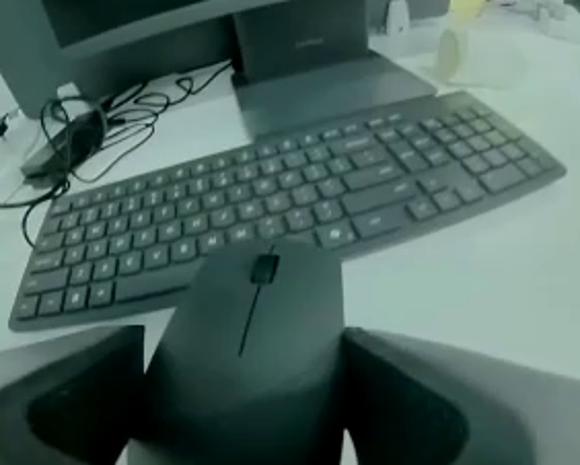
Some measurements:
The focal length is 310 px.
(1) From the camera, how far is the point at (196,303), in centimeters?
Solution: Around 10.8 cm
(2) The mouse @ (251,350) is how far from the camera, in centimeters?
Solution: Around 9.8 cm
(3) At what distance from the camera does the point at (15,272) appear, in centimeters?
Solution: Around 20.8 cm
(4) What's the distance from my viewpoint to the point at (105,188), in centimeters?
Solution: Around 24.3 cm
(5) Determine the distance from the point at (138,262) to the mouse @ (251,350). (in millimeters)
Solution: Around 127 mm
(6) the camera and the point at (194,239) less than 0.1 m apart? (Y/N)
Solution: N
